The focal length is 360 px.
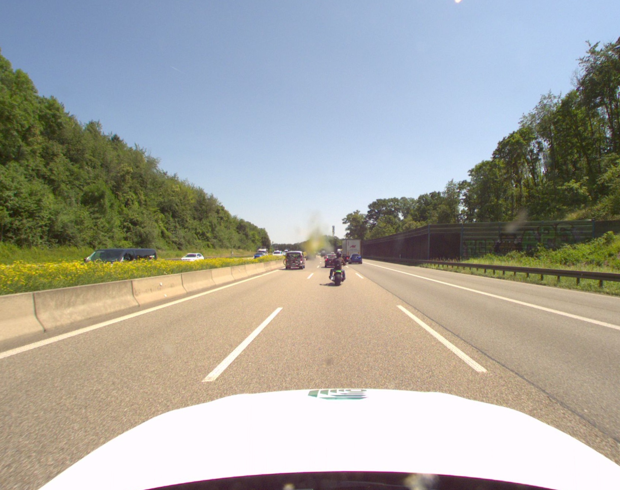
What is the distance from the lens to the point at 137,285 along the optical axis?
11.4 metres

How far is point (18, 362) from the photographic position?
18.0 ft

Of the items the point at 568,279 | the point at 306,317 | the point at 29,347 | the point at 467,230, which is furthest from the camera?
the point at 467,230

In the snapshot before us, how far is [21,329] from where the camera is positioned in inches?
281

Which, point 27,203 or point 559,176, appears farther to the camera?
point 559,176

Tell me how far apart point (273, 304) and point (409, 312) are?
159 inches

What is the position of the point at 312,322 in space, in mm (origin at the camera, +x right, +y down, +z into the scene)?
(91, 1694, 7913)

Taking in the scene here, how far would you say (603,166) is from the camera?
182 feet

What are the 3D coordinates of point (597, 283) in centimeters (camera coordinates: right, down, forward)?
(1184, 157, 1400)

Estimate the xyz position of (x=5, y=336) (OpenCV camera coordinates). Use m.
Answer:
(-5.37, 1.61, 6.73)

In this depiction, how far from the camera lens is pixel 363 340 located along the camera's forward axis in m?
6.19

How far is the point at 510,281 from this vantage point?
59.8 feet

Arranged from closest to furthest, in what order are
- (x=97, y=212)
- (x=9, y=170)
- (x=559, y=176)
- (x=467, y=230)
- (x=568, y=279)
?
(x=568, y=279) → (x=467, y=230) → (x=9, y=170) → (x=97, y=212) → (x=559, y=176)

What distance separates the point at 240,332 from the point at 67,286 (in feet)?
15.1

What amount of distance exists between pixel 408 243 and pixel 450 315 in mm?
46194

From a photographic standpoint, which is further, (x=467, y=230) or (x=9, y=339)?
(x=467, y=230)

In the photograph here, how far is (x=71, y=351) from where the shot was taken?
20.1 ft

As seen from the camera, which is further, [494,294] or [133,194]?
[133,194]

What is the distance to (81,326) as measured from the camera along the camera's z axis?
8.19 metres

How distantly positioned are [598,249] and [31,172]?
68.2 m

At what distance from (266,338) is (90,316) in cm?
498

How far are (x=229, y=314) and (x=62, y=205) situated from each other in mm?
45707

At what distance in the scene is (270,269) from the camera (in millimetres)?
34498
